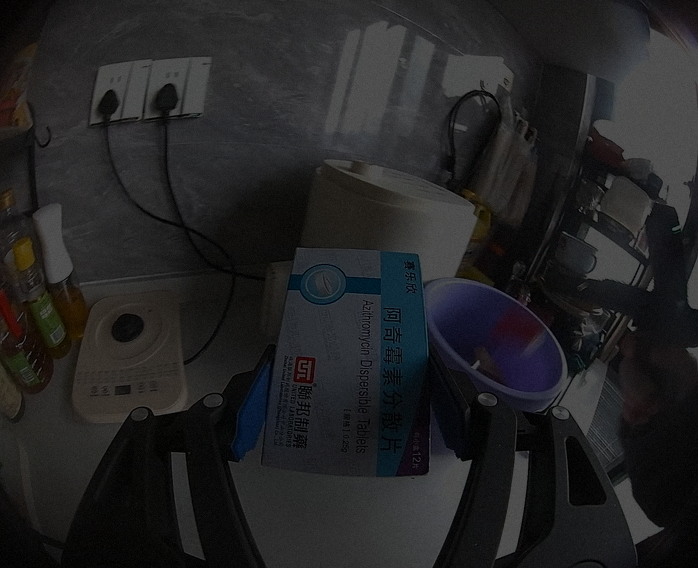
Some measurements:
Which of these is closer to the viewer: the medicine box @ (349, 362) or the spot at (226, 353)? medicine box @ (349, 362)
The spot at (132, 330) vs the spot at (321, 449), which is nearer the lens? spot at (321, 449)
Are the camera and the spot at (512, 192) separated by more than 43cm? Yes.
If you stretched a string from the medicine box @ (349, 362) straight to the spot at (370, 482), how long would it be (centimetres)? 23.2
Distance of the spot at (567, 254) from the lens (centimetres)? 56.1
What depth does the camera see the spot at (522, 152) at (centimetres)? 51.0
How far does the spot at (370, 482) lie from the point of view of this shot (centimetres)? 23.4
